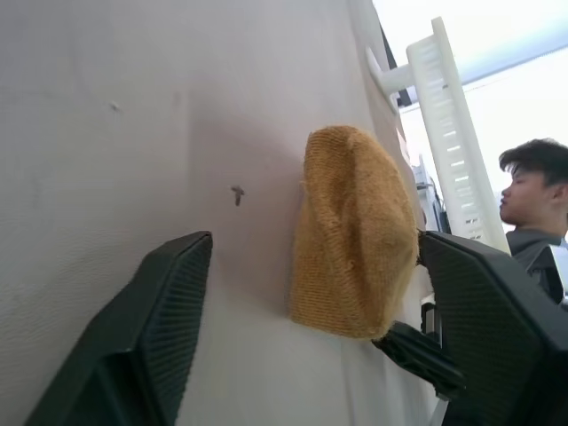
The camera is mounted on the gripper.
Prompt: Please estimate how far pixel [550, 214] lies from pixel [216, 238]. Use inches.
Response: 42.5 inches

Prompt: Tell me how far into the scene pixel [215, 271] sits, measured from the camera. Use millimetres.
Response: 109 millimetres

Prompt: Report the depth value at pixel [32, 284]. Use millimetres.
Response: 66 millimetres

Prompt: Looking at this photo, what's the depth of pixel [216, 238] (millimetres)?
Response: 114 millimetres

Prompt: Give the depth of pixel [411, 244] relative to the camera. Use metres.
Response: 0.111 metres

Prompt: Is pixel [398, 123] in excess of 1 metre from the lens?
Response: no

